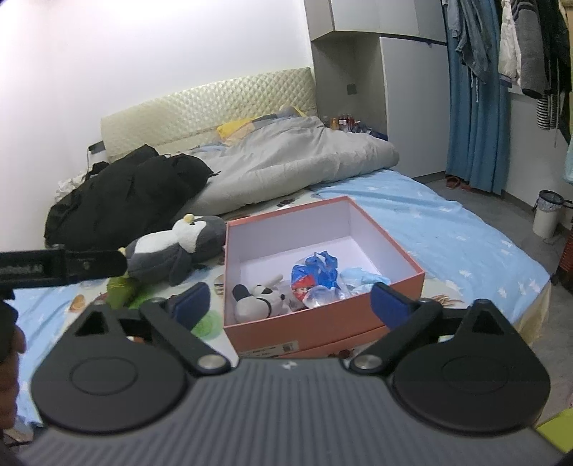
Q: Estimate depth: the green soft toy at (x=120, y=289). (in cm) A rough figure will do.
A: about 55 cm
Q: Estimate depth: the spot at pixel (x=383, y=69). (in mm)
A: about 1647 mm
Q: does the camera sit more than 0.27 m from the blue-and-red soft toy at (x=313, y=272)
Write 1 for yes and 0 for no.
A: 1
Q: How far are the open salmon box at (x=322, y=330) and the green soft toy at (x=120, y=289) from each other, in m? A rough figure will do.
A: about 0.51 m
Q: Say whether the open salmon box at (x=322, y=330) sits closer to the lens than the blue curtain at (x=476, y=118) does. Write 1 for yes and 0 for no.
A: 1
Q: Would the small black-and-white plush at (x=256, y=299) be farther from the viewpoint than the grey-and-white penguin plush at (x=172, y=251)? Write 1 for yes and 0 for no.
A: 0
